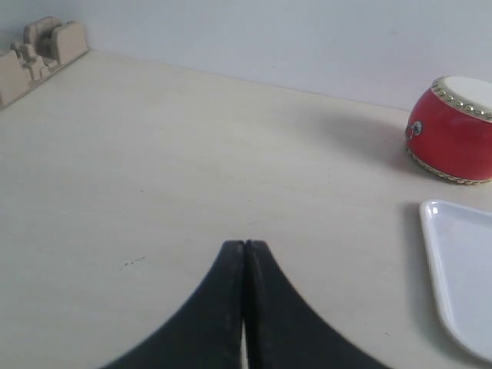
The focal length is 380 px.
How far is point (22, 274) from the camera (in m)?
0.299
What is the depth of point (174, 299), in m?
0.300
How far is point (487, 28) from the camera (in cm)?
58.2
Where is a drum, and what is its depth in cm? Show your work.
Pixel: (448, 132)
Edges: (448, 76), (448, 179)
Size in pixels = 179 - 76 = 103 px
Actual size: about 13.8 cm
Depth = focal length * actual size / size in pixels = 380 * 13.8 / 103 = 50.9 cm
